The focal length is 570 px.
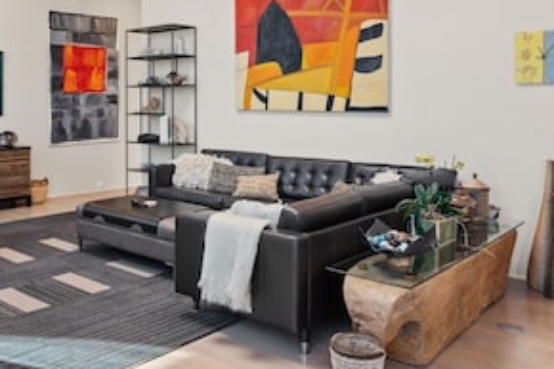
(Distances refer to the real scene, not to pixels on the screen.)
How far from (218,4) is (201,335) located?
13.4 ft

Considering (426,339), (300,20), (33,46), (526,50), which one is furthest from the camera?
(33,46)

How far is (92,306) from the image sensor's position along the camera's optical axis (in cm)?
390

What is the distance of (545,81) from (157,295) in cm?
328

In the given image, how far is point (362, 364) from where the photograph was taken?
9.88 feet

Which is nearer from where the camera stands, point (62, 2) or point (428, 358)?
point (428, 358)

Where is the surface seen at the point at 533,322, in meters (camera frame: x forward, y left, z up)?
(4.20, -1.58, -0.83)

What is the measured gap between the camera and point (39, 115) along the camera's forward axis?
296 inches

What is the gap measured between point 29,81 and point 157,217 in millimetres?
3927

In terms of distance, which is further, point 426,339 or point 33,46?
point 33,46

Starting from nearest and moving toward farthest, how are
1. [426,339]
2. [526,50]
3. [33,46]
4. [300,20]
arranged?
[426,339] < [526,50] < [300,20] < [33,46]

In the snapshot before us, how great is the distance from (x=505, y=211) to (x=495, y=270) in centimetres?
79

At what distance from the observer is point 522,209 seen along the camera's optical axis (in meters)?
4.92

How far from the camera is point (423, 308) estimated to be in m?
3.30

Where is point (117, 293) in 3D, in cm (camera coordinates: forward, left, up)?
(419, 118, -79)

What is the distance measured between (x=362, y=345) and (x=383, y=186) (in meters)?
1.37

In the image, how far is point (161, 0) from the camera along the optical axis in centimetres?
695

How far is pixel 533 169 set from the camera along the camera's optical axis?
4.82 meters

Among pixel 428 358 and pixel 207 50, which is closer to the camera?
pixel 428 358

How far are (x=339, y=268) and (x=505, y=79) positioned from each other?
2.39 m

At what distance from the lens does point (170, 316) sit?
3841 millimetres

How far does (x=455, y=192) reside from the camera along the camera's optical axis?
472 centimetres

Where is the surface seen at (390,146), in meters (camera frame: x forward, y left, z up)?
(5.43, -0.98, 0.37)
